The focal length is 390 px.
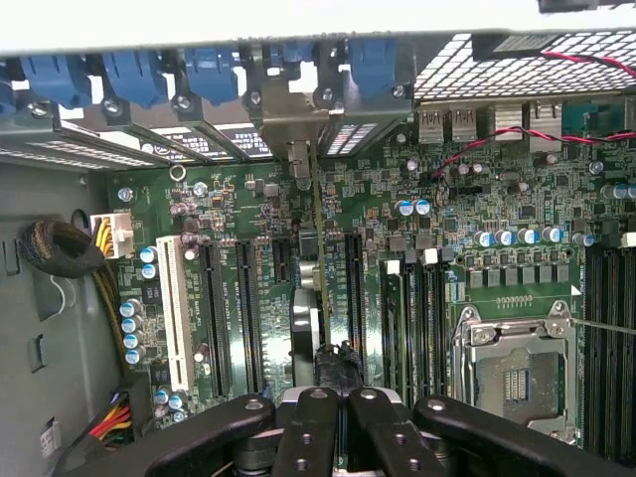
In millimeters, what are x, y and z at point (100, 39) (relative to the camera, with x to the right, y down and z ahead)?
(-39, -36, 69)

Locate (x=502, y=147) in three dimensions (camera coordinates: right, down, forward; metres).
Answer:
(0.105, -0.054, 0.221)

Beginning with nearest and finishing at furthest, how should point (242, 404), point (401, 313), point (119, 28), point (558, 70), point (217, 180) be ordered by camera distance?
point (119, 28), point (242, 404), point (558, 70), point (401, 313), point (217, 180)

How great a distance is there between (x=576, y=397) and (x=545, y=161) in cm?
14.7

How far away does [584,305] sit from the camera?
0.235m

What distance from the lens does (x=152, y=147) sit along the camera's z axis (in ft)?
0.533

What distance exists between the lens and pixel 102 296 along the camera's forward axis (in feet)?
0.708

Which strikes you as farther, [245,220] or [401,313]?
[245,220]

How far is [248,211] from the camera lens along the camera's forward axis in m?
0.222

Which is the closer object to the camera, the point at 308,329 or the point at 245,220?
the point at 308,329

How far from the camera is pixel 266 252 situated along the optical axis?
0.225 meters

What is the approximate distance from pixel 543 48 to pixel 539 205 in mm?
161

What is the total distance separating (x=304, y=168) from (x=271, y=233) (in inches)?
2.96

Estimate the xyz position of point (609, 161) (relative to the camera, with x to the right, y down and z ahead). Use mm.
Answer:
(172, -48, 227)

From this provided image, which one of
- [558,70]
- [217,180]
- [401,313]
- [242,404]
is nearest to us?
[242,404]

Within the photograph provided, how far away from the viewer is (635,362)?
23.8 cm

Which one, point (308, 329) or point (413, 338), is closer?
point (308, 329)

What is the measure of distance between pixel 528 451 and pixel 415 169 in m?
0.156

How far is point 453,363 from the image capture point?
233mm

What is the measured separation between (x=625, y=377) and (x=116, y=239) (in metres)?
0.307

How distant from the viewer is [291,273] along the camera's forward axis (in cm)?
22.6

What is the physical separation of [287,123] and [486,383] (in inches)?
7.96

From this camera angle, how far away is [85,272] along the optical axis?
0.567ft
